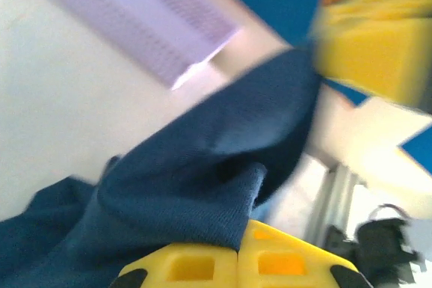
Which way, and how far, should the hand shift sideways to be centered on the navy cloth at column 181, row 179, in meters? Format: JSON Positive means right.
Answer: {"right_m": -0.019}
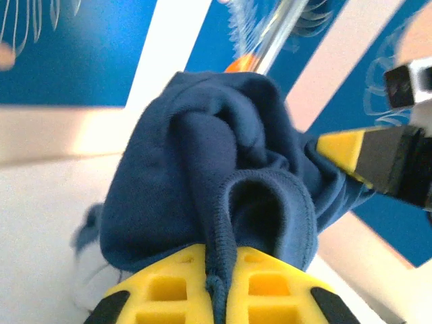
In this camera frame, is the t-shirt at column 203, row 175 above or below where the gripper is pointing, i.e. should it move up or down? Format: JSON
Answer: {"value": "up"}
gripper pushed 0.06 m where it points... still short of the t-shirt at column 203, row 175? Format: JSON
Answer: {"value": false}
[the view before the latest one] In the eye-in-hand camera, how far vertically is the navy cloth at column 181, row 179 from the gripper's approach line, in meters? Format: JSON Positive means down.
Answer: {"down_m": -0.016}
